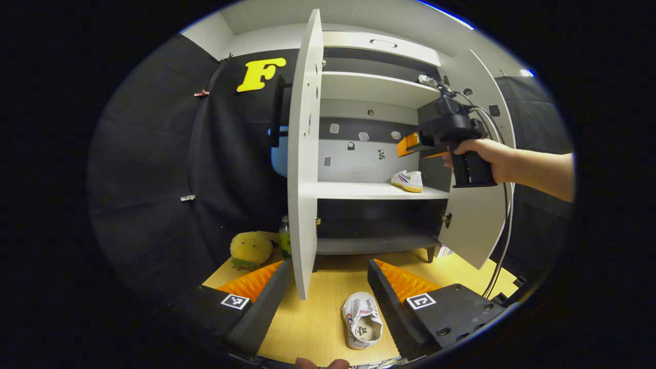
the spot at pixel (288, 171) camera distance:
0.209 m.
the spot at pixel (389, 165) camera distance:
0.718 m.
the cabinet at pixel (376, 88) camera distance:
0.492 m.
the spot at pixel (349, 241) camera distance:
0.528 m.
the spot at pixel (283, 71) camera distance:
0.738 m.
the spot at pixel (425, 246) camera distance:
0.462 m.
